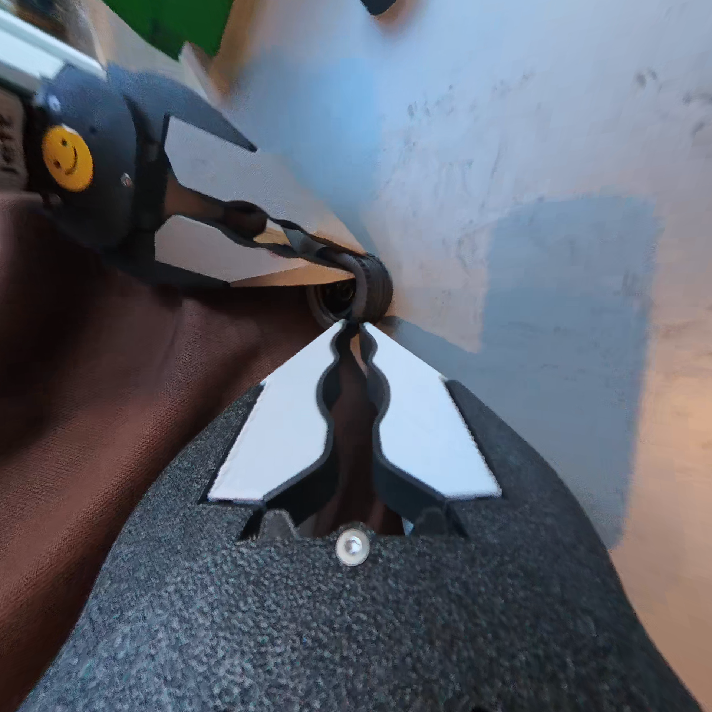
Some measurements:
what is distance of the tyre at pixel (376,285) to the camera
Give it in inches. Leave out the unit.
5.6

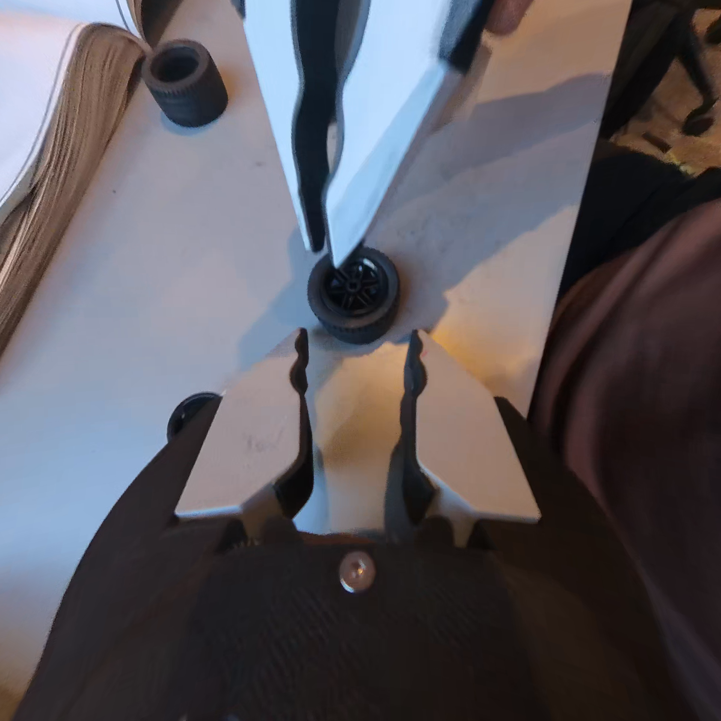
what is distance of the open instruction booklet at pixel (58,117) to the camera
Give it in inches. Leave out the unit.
6.7

